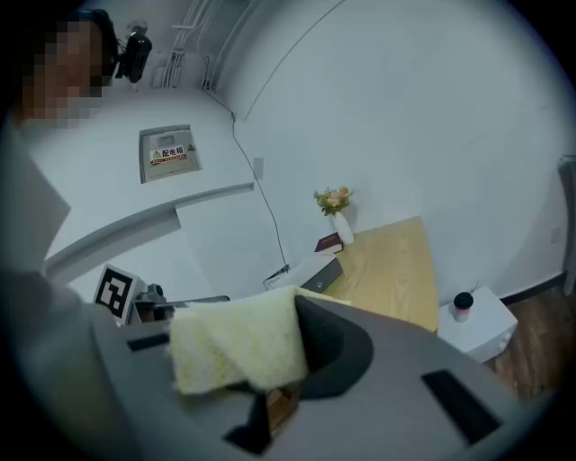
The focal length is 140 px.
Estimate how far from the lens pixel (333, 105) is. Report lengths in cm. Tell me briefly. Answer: Somewhere near 60.2 cm.
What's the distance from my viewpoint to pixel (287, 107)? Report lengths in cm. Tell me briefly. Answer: Roughly 78.2 cm.
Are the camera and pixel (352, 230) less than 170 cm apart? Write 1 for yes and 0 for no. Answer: 1
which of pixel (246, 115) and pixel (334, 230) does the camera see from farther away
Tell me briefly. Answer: Pixel (246, 115).
